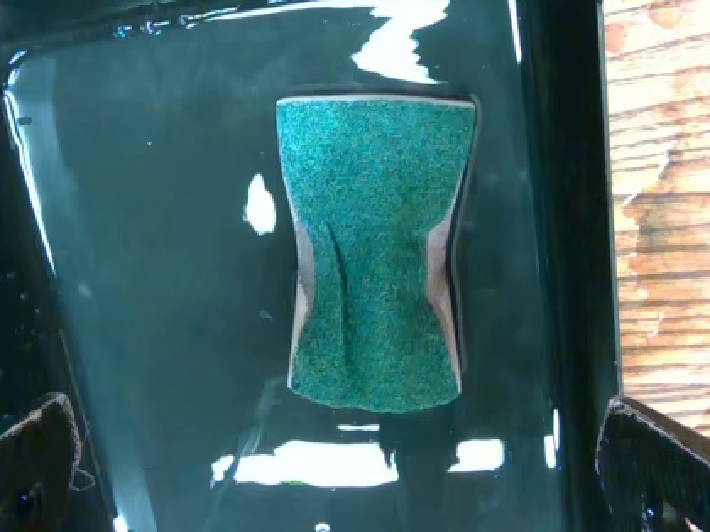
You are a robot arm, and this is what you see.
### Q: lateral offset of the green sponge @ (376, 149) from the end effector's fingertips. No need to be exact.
Just about 1 cm right.

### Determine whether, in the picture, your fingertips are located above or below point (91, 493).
The fingertips appear above point (91, 493) in the picture.

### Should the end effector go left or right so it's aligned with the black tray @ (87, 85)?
Left, as far as I can tell.

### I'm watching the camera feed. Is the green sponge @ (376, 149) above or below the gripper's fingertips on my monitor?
In the 2D image, the green sponge @ (376, 149) is above the gripper's fingertips.

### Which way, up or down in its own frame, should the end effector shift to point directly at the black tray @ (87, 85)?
You'd move up.

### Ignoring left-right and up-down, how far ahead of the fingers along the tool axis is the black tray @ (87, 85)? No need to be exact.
11 cm in the pointing direction.

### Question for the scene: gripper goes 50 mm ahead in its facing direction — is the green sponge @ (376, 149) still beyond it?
Yes

